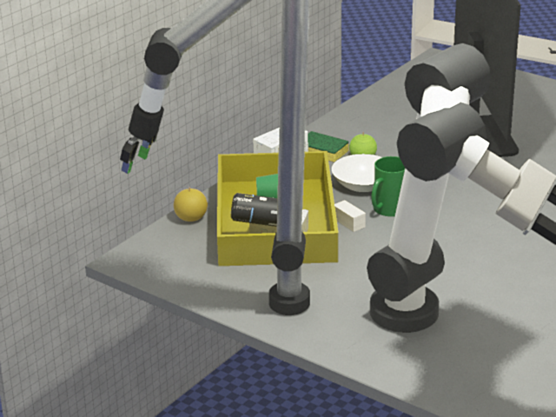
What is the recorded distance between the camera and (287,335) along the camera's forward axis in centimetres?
268.1

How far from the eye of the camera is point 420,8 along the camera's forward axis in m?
4.350

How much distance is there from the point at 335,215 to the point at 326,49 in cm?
124.0

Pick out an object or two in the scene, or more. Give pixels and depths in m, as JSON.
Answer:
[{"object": "bowl", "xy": [355, 172], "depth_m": 3.247}, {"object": "monitor", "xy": [499, 51], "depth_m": 3.118}]

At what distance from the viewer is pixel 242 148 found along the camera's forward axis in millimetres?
3864

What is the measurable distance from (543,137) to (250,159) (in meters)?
0.770

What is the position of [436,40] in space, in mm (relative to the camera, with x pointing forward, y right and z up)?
(4335, 511, 542)

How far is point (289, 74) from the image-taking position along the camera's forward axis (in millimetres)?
2489

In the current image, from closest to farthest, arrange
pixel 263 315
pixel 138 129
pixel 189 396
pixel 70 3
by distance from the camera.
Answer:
pixel 138 129, pixel 263 315, pixel 70 3, pixel 189 396

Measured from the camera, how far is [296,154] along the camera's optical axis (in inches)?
101.36

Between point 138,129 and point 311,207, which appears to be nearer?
point 138,129

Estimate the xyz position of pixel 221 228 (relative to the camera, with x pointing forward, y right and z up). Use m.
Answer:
(2.939, -0.124, -0.043)

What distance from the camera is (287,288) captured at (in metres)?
2.727

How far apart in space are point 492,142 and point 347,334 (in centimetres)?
89.8

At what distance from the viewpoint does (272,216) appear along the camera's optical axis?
290.9 centimetres

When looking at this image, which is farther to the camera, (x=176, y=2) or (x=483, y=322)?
(x=176, y=2)

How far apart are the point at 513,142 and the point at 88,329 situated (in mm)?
1202

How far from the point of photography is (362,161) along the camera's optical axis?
3.255 metres
